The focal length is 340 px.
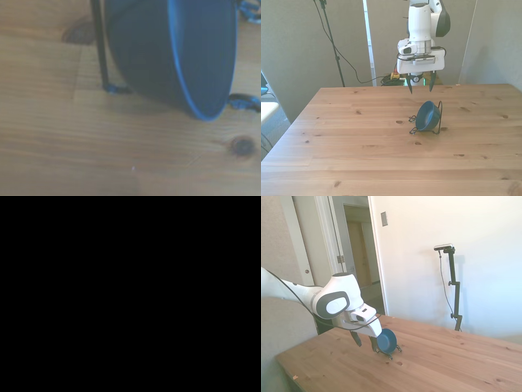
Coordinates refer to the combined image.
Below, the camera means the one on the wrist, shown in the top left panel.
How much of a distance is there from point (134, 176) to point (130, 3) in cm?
13.6

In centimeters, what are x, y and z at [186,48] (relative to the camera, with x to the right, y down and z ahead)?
(4.5, -4.0, 27.1)

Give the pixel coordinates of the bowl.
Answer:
(175,35)

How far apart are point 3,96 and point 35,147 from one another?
0.159ft

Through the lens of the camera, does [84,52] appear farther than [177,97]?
Yes

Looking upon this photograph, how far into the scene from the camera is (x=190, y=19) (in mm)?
273

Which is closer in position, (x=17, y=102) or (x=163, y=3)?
(x=163, y=3)

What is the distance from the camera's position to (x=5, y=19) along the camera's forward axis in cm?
28.0

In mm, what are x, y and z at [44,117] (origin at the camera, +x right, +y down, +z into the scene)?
(-67, 16, 263)

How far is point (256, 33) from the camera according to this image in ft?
0.900

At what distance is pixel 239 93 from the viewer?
0.264 m

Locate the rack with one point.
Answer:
[98,24]

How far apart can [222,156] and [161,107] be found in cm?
5.8

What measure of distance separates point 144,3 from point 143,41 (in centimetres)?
1.8

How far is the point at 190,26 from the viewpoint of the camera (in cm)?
27.3

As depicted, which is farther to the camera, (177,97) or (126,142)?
(126,142)

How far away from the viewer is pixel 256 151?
25.5 centimetres

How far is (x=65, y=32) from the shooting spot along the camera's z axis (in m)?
0.277

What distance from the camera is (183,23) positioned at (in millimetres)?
275
